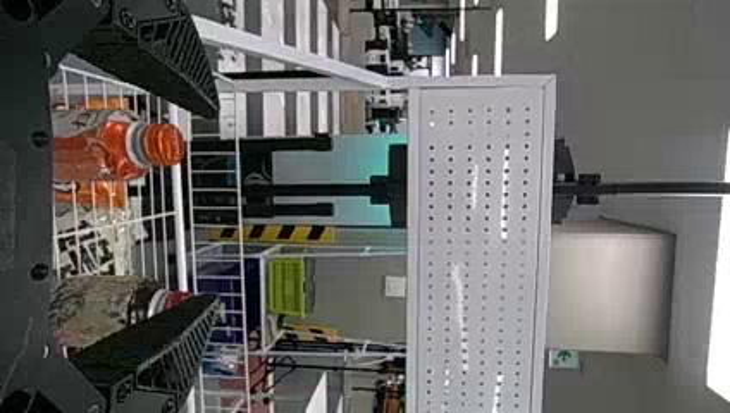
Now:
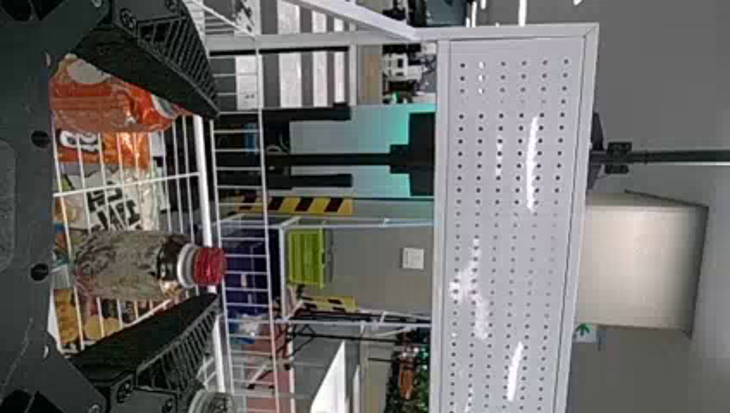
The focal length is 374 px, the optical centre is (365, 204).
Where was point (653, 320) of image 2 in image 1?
[627, 347]
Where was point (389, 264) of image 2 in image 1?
[372, 292]
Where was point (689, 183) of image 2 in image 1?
[658, 210]
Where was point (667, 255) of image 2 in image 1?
[640, 281]
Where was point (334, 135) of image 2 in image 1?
[316, 165]
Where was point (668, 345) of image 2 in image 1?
[647, 370]
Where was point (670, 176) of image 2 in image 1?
[640, 204]
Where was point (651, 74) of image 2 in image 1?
[618, 107]
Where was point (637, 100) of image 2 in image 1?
[607, 131]
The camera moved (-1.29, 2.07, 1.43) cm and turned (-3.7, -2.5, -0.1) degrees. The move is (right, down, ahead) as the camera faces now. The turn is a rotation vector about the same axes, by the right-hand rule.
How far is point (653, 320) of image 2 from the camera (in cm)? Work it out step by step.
In image 1: (627, 347)
Lens distortion: small
Without the rotation = (627, 347) rotated by (3.7, 2.5, 0.1) degrees = (646, 324)
Parallax in x = 646 - 653 = -7 px, too small to triangulate
Depth by eye ≈ 202.8 cm
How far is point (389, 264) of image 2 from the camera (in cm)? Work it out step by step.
In image 1: (372, 292)
Lens distortion: small
Without the rotation = (372, 292) rotated by (3.7, 2.5, 0.1) degrees = (388, 267)
Parallax in y = 267 - 264 = 3 px, too small to triangulate
Depth by eye ≈ 225.8 cm
